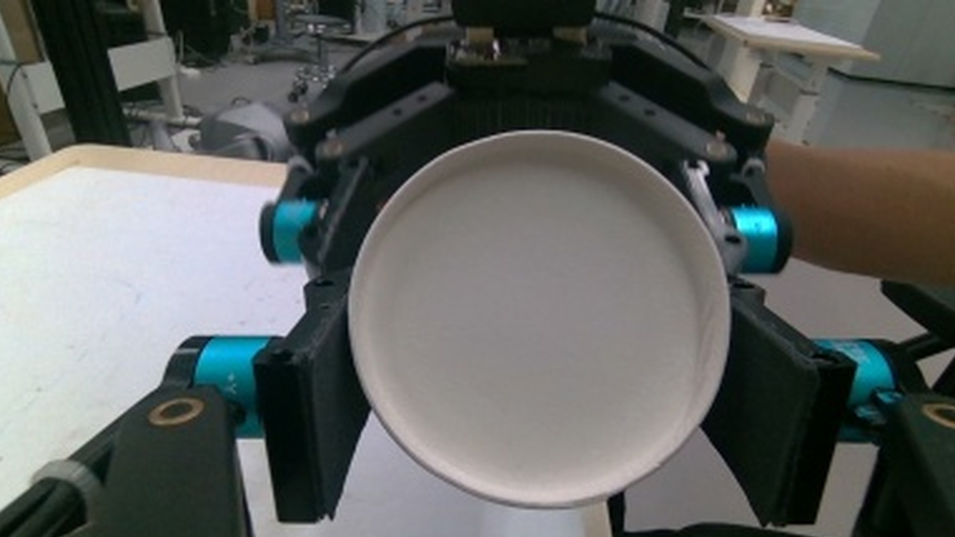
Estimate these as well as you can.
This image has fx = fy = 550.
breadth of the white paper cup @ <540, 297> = 5.3cm
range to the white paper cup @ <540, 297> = 8.0cm
